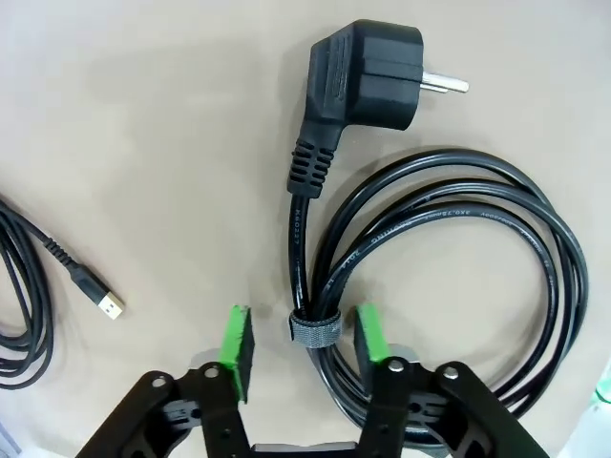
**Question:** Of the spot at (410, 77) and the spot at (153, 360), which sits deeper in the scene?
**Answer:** spot at (153, 360)

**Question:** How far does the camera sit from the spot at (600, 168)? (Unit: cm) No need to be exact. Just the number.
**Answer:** 13

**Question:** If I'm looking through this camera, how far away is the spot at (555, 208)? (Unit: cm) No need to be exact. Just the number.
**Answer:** 14

